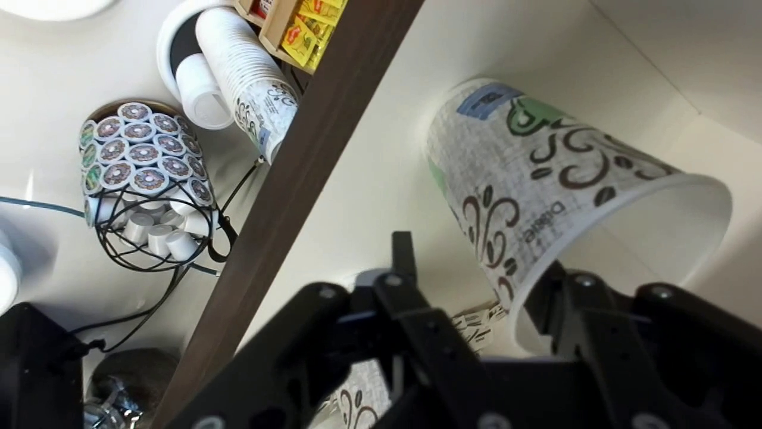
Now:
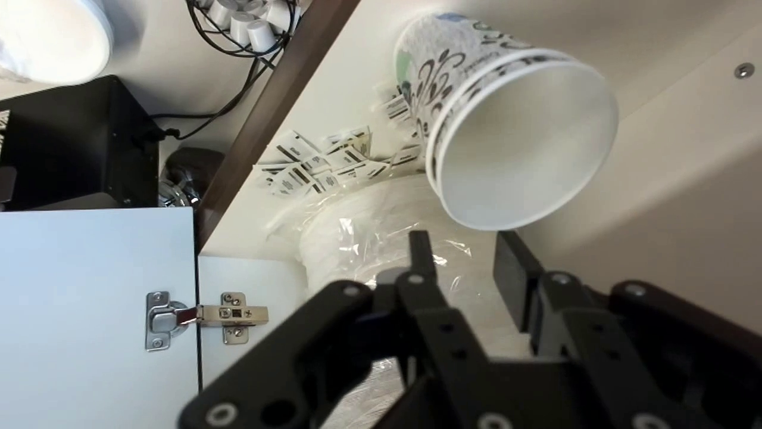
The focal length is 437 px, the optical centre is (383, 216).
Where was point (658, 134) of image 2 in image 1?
hidden
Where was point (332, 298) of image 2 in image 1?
on the gripper
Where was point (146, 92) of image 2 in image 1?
[63, 310]
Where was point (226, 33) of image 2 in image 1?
[144, 248]
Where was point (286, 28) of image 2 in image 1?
[206, 234]
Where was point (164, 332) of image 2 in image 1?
out of view
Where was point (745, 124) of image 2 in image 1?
hidden
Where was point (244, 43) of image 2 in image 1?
[164, 254]
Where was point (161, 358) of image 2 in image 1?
out of view
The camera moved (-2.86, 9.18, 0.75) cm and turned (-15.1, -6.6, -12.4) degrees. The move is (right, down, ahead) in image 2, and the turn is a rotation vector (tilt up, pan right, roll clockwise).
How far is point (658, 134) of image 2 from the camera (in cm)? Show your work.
Match in image 1: hidden, so can't triangulate
Depth ≈ 40.8 cm
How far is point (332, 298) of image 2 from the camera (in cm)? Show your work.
Match in image 1: it moves with the camera, so can't triangulate
Depth ≈ 11.6 cm
